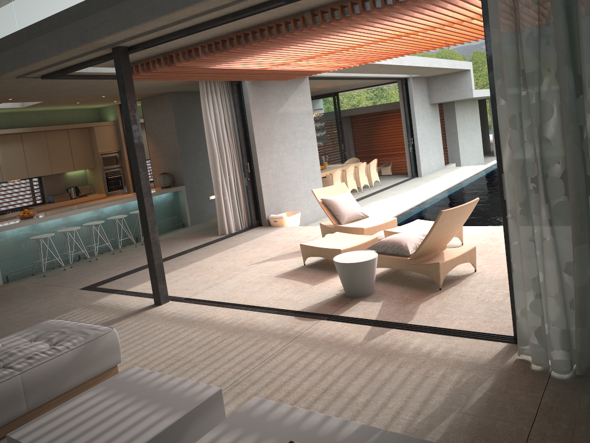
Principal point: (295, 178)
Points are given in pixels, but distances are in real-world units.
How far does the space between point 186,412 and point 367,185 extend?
13719 millimetres

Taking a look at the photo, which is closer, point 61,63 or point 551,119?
point 551,119

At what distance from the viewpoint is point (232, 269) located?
23.3 ft

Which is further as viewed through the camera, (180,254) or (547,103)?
(180,254)

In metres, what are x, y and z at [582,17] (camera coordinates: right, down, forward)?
(1.66, -0.93, 2.93)

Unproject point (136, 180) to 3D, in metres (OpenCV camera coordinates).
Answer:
(-1.79, 0.02, 5.76)

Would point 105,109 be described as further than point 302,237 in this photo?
Yes

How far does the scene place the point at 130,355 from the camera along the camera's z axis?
455 cm

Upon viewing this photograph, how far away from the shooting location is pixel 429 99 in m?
17.6

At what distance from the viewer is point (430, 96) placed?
693 inches

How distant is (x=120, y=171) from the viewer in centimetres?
1226

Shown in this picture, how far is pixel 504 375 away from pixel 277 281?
331 centimetres

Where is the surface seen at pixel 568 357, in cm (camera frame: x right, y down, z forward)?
(175, 114, 325)

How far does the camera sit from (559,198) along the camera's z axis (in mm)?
3273

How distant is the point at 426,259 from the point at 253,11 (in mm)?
3158

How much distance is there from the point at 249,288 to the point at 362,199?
315 inches

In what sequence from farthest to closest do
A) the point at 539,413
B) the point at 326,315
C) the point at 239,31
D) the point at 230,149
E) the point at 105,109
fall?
1. the point at 105,109
2. the point at 230,149
3. the point at 239,31
4. the point at 326,315
5. the point at 539,413

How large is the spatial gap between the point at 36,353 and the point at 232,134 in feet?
21.5

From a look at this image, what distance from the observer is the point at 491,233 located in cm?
714

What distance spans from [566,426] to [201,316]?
3.51 meters

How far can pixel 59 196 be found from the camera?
11391mm

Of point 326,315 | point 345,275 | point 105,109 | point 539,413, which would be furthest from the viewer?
point 105,109

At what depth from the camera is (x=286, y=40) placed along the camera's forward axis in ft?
18.5
